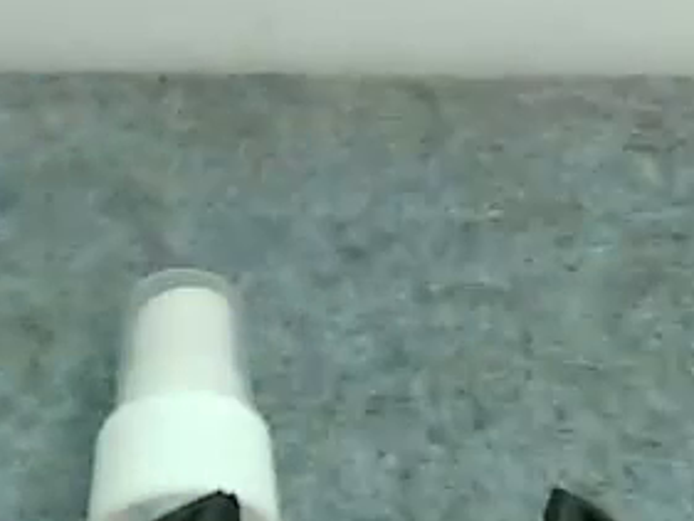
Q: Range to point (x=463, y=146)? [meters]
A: Approximately 0.210 meters.
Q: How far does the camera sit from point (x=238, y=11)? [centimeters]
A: Point (x=238, y=11) sits about 22.3 centimeters away.
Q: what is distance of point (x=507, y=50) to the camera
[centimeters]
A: Depth: 23.5 centimeters.
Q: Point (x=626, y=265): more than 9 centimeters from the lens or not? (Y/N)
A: Y
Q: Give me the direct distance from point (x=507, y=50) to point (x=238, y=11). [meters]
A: They're about 0.057 meters apart.
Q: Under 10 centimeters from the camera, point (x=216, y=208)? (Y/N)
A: N
